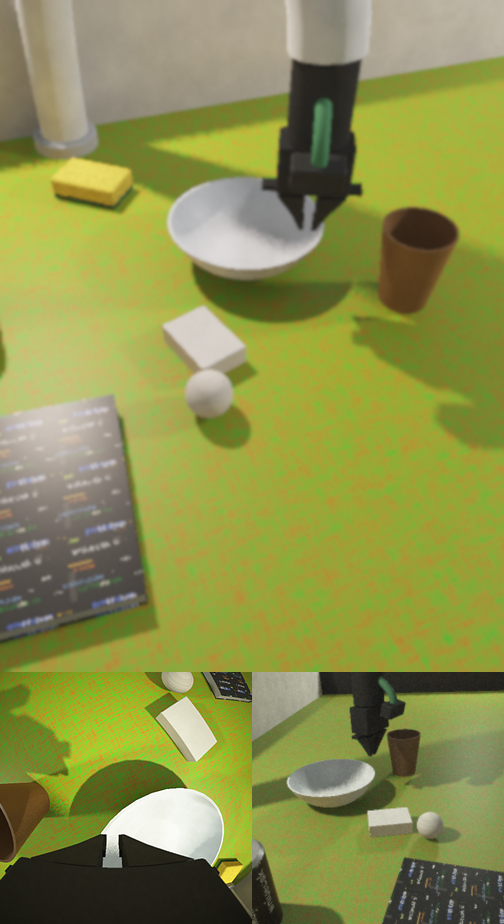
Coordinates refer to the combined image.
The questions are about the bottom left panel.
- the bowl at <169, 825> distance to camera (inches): 7.3
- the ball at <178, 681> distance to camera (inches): 4.3
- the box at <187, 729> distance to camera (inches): 5.4
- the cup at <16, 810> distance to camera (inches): 3.3
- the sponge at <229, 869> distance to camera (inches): 8.1
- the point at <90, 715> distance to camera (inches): 5.6
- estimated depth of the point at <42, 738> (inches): 5.6
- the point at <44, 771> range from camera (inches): 6.0
